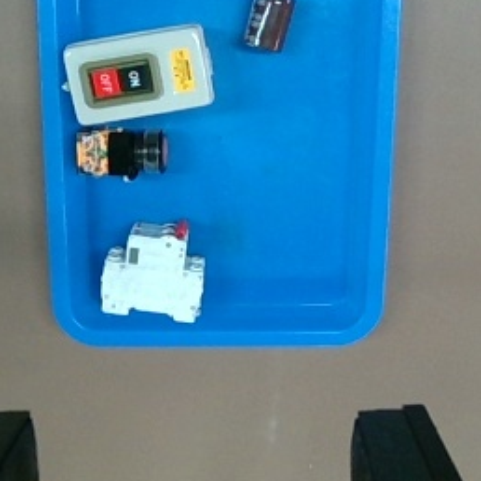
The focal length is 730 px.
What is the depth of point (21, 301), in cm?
60.2
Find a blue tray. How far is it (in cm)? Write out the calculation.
Position in the image: (278, 176)
Edges: (43, 129), (392, 129)
Apparent span = 392 - 43 = 349 px
True span ≈ 26.2 cm
Depth = focal length × true span / apparent span = 730 × 26.2 / 349 = 54.8 cm
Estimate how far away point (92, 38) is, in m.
0.55
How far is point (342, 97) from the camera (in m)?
0.57
